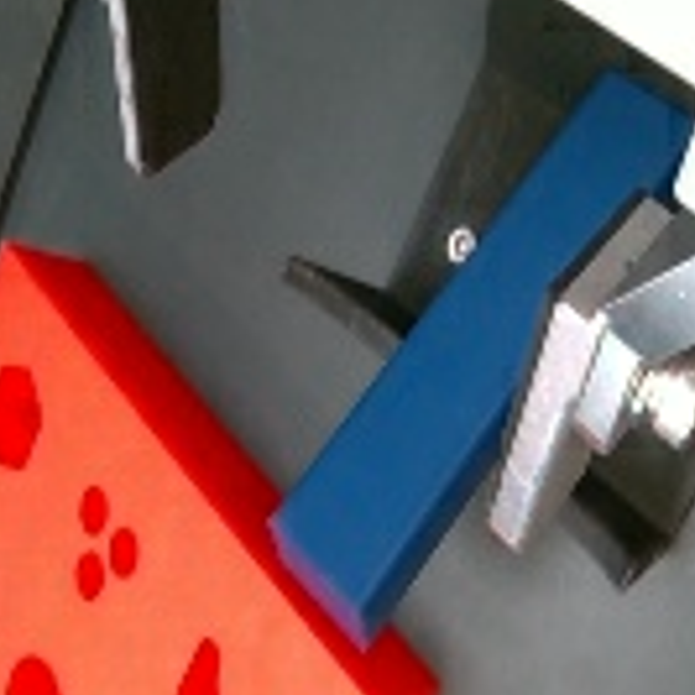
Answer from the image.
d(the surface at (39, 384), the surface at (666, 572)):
25 centimeters
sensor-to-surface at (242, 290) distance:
35 centimeters
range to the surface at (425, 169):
32 centimeters
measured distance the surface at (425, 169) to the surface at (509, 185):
4 centimeters
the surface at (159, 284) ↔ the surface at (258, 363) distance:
6 centimeters
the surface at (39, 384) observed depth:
34 centimeters
